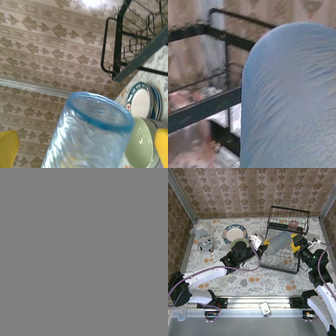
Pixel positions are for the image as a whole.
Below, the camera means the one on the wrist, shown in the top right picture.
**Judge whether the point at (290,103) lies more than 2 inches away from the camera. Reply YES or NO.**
YES.

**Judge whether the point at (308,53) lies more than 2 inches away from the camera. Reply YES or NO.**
YES.

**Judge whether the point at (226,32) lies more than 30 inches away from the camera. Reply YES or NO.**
NO.

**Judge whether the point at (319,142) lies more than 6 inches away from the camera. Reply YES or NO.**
NO.

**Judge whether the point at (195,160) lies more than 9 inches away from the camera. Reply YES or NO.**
YES.

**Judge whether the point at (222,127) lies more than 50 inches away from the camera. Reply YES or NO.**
NO.

